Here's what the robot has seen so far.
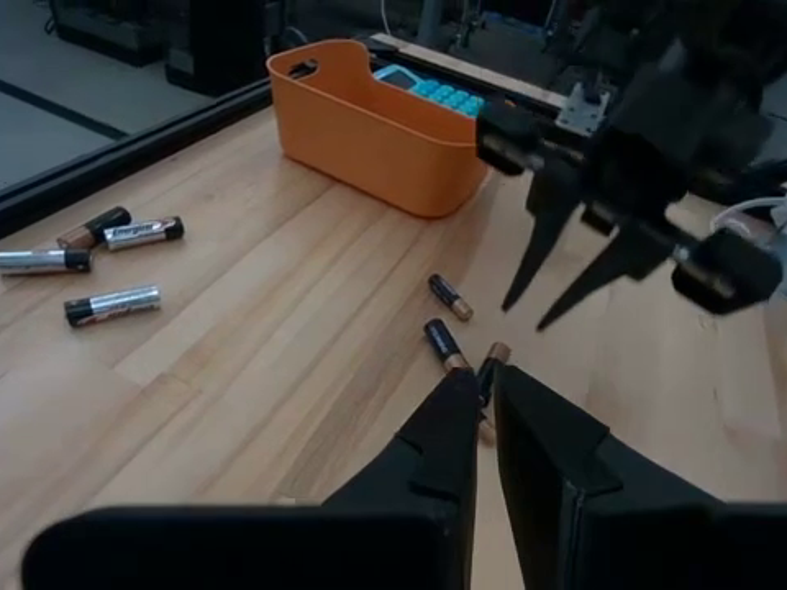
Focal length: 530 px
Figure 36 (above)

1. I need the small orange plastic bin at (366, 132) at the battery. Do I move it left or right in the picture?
left
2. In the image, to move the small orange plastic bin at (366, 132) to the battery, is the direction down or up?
down
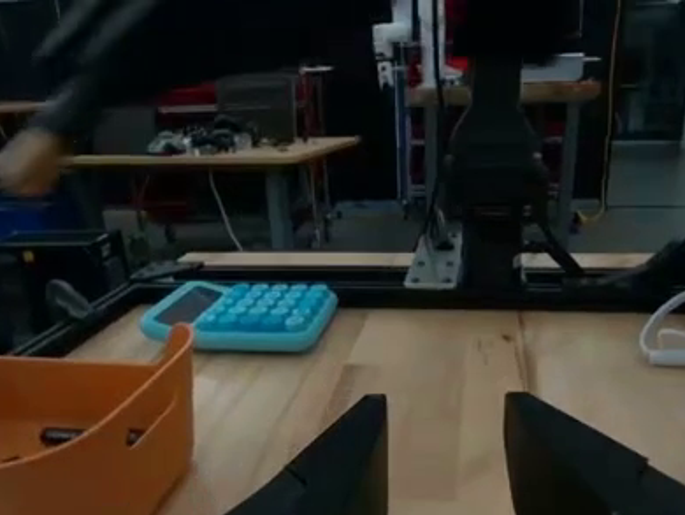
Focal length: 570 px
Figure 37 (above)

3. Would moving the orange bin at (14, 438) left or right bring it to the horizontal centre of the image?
right
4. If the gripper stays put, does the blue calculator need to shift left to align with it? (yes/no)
no
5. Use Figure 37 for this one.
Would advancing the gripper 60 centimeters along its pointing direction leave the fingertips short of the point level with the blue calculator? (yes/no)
no
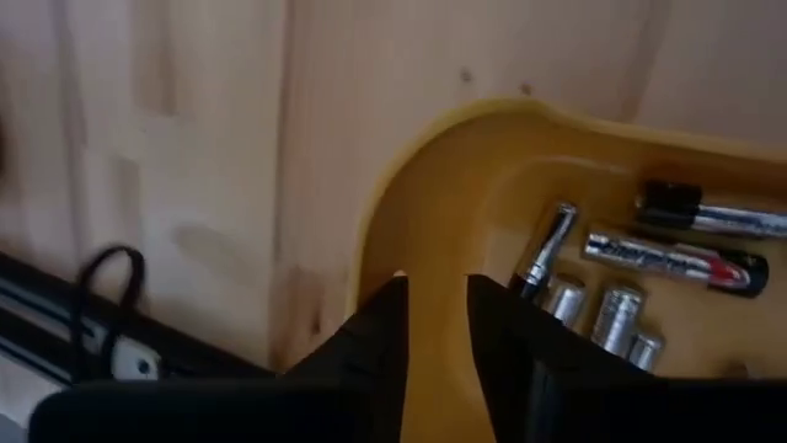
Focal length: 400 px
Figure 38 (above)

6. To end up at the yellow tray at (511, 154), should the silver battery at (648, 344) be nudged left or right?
left
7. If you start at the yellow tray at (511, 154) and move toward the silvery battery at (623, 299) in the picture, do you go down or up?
down
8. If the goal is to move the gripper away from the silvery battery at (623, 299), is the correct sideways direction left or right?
left
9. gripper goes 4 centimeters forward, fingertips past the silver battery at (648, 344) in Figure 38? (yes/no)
yes
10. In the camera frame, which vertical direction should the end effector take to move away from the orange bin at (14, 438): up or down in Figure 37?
up
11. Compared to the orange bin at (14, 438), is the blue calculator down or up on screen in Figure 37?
up
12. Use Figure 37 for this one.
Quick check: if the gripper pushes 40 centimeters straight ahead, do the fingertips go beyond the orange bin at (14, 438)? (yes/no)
yes
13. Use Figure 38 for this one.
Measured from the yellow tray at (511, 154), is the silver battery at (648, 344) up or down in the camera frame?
down
